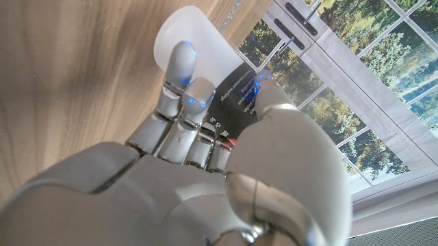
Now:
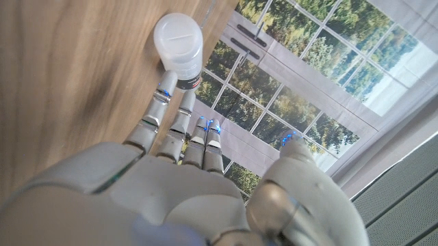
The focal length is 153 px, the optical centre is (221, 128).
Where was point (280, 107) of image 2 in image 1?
[315, 111]
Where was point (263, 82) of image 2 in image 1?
[302, 78]
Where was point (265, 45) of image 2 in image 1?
[315, 33]
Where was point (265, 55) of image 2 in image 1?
[312, 45]
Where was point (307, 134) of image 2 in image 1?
[340, 148]
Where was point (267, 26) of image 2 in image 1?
[325, 9]
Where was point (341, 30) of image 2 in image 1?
[432, 27]
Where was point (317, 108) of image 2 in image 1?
[362, 123]
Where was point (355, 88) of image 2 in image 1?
[426, 109]
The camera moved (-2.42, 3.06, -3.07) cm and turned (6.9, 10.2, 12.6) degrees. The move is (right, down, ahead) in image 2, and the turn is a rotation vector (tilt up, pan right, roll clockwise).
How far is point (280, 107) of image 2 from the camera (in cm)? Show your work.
Match in image 1: (315, 111)
Lens distortion: small
Without the rotation = (315, 111) rotated by (-6.9, -10.2, -12.6) degrees = (277, 115)
Parallax in y = 115 - 107 = 8 px, too small to triangulate
Depth by eye ≈ 63.7 cm
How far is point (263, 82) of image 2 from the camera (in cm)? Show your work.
Match in image 1: (302, 78)
Lens distortion: small
Without the rotation = (302, 78) rotated by (-6.9, -10.2, -12.6) degrees = (259, 88)
Parallax in y = 88 - 82 = 6 px, too small to triangulate
Depth by eye ≈ 61.0 cm
